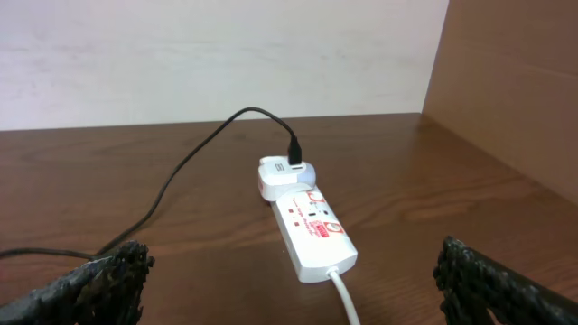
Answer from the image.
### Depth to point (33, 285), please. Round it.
0.26 m or so.

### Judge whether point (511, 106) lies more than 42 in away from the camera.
No

